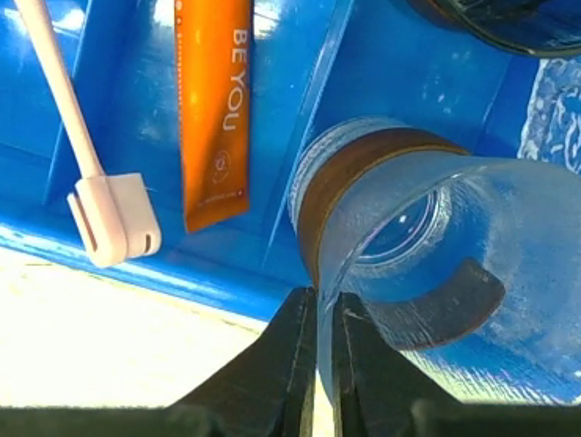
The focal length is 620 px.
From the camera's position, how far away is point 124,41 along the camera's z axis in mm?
264

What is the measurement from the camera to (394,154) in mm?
177

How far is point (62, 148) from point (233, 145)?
68 millimetres

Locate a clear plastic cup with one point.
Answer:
[496, 275]

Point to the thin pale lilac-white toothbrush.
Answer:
(38,21)

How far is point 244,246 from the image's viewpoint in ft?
0.823

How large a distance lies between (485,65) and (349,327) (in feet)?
0.651

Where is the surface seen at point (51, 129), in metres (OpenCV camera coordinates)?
(-0.103, -0.038, 0.275)

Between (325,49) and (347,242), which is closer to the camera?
(347,242)

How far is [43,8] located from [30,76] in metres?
0.058

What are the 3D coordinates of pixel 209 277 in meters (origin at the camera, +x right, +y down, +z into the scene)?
(-0.027, 0.020, 0.214)

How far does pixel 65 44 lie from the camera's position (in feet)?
0.874

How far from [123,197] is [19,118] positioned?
101 millimetres

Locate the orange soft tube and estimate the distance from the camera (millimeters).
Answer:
(214,40), 239 millimeters

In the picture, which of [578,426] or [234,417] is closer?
[578,426]

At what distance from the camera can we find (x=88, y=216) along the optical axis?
0.198m

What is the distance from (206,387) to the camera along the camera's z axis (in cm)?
8.8

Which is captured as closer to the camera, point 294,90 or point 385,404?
point 385,404

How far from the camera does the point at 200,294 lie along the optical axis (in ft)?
0.697

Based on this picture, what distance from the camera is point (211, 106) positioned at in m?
0.245
